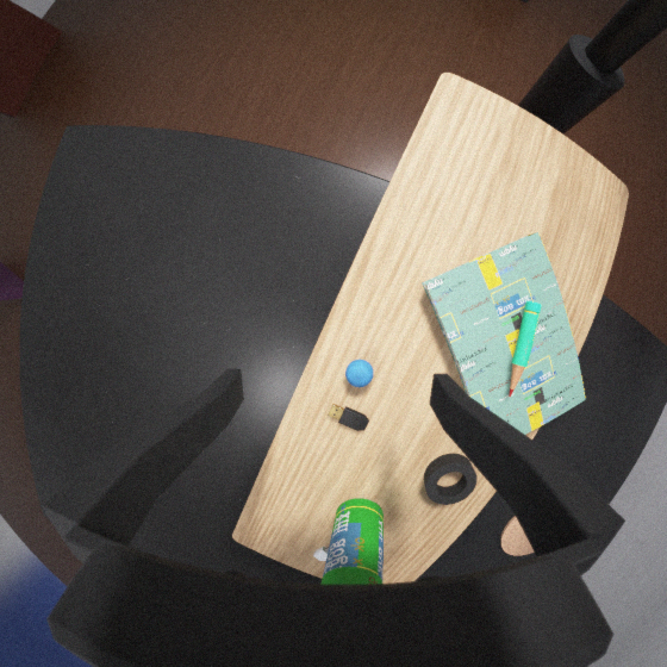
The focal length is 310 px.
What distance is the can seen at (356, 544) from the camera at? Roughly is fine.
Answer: 231 mm
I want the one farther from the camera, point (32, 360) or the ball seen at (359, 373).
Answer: point (32, 360)
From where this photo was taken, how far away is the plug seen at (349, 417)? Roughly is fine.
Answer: 285 mm
